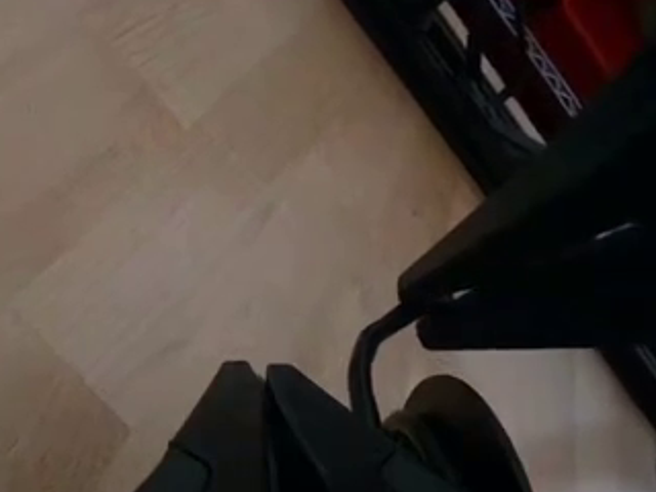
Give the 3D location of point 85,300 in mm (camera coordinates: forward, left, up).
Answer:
(162, 62, -14)

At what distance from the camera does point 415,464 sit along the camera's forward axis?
0.07 m

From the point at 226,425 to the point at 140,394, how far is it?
93 millimetres

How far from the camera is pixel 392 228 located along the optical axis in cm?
31.7

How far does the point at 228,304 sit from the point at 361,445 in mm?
134

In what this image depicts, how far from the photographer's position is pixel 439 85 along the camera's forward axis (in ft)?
1.33

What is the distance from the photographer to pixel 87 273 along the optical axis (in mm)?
166

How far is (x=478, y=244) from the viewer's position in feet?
0.47

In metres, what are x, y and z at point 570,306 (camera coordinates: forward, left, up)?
(0.143, -0.048, -0.012)

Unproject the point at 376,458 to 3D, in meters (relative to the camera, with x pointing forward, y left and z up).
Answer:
(0.073, -0.005, -0.023)

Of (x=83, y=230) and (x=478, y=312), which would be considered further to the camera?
(x=83, y=230)

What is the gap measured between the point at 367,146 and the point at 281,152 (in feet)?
0.25

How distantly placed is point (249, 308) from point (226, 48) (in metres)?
0.12

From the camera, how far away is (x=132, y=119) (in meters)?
0.21

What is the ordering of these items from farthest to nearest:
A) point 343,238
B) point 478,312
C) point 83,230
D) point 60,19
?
point 343,238 → point 60,19 → point 83,230 → point 478,312

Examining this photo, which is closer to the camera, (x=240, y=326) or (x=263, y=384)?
(x=263, y=384)

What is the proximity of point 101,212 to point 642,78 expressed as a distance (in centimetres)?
13.0

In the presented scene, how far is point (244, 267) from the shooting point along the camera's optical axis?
219mm

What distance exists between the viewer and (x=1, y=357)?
0.448ft

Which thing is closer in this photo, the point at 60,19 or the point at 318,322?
the point at 60,19

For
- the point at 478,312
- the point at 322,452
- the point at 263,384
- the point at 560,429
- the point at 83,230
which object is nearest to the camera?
the point at 322,452

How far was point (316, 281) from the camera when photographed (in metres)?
0.25

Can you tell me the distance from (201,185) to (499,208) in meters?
0.11
